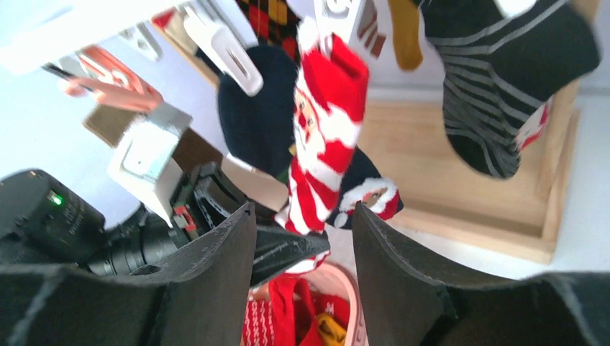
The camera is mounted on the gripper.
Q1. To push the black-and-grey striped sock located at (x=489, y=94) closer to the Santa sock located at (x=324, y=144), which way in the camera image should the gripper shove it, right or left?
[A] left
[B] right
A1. [A]

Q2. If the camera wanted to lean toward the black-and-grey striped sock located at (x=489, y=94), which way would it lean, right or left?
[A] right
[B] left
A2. [A]

